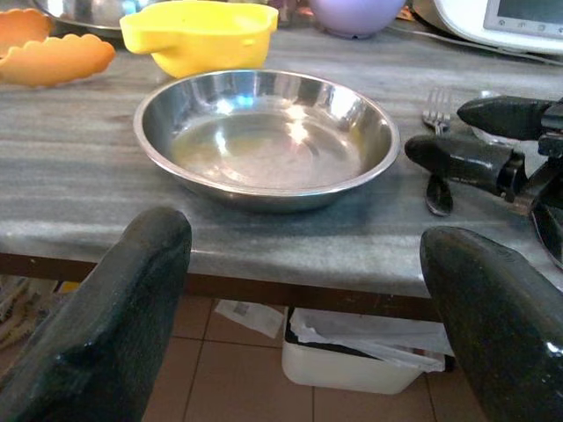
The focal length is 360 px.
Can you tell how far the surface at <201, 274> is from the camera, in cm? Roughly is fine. Approximately 18 cm.
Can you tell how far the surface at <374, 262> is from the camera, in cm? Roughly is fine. Approximately 18 cm.
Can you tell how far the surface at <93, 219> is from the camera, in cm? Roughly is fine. Approximately 18 cm.
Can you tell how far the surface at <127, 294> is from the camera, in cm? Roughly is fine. Approximately 6 cm.
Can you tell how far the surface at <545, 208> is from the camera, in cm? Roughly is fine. Approximately 20 cm.
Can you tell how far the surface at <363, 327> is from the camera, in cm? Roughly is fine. Approximately 69 cm.
